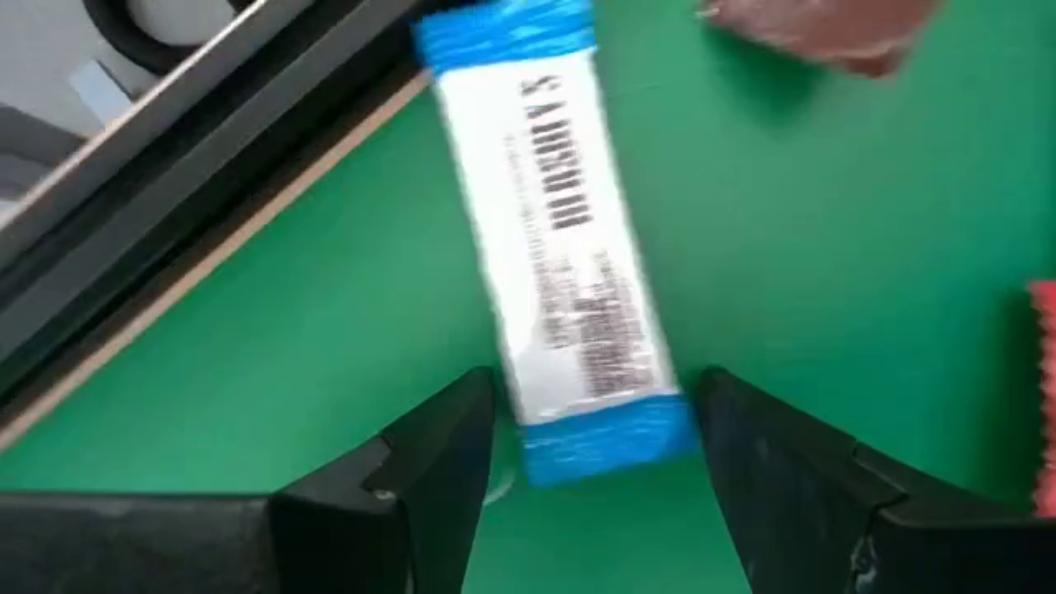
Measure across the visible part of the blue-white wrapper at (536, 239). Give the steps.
True size ≈ 3.0 cm
Endpoints: (478, 253), (629, 217)
Apparent size = √((629 − 478)² + (253 − 217)²) = 155 px
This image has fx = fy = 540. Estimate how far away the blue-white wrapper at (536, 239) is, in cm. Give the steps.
Depth = focal length × true size / apparent size = 540 × 3.0 / 155 = 10.5 cm
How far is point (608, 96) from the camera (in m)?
0.11
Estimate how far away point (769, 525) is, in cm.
7.5
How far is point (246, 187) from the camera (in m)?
0.11
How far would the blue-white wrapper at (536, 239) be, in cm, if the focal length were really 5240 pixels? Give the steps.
Depth = focal length × true size / apparent size = 5240 × 3.0 / 155 = 101.4 cm
